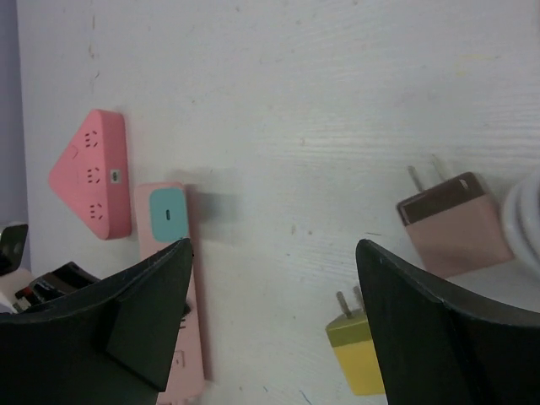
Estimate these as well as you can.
The lateral shift required before the jaws line up with the pale pink power strip located at (160, 202) is 0.087 m to the left.
The TCP must translate sideways to align with the darker pink triangular socket block located at (89, 179), by 0.218 m to the left.
Straight-line range from the fingertips to the yellow charger: 0.087 m.
In the gripper's forward direction, the gap from the tips to the pale pink power strip located at (160, 202) measures 0.082 m.
